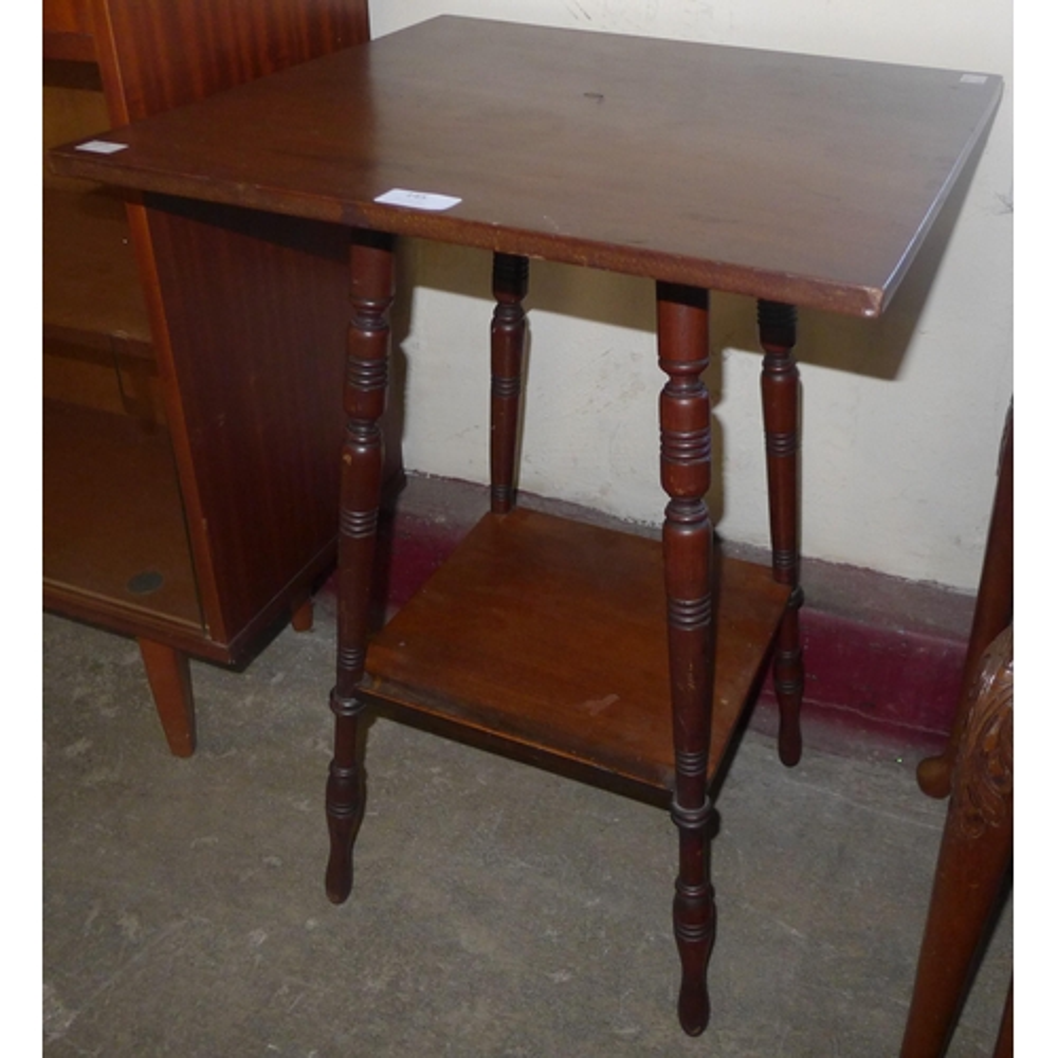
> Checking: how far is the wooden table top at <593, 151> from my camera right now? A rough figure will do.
Roughly 1.3 m.
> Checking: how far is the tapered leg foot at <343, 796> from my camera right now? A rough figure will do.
Roughly 1.6 m.
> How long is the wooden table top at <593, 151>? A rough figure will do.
I'd say 0.6 m.
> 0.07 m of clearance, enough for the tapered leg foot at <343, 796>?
Yes.
